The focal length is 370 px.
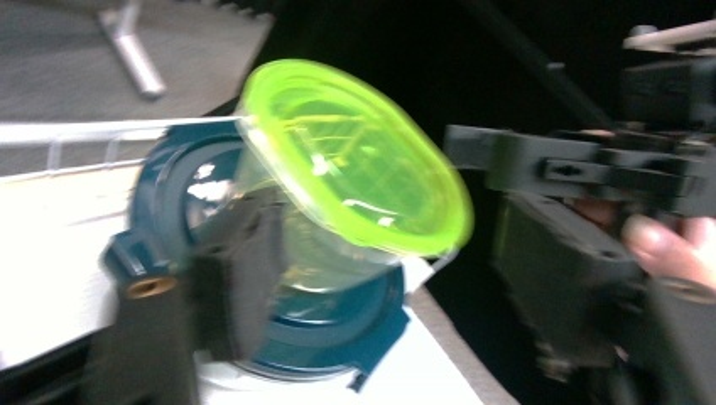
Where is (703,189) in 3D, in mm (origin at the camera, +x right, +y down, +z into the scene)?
(150, -5, 157)

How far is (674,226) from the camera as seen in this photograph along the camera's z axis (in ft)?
0.59

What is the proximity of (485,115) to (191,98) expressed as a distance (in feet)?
4.10

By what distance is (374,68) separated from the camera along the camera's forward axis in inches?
49.41

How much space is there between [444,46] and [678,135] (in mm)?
1051

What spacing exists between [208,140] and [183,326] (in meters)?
0.14

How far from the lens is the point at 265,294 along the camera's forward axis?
0.290ft

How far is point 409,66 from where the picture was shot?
118.9cm

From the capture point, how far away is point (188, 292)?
73 millimetres

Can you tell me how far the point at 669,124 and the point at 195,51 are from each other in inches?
82.04

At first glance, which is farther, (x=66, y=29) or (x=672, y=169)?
(x=66, y=29)

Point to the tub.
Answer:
(355, 159)

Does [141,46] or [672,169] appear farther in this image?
[141,46]

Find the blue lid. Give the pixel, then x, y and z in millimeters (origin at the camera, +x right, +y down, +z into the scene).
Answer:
(159, 194), at (-84, -3, 155)

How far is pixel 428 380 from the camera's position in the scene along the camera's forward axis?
52.9cm

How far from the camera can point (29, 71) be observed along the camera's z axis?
1229 millimetres

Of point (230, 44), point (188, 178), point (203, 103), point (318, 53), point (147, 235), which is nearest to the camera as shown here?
point (147, 235)

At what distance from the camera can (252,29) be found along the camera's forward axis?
2394 millimetres

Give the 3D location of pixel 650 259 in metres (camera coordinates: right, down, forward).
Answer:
(0.140, 0.027, 0.173)
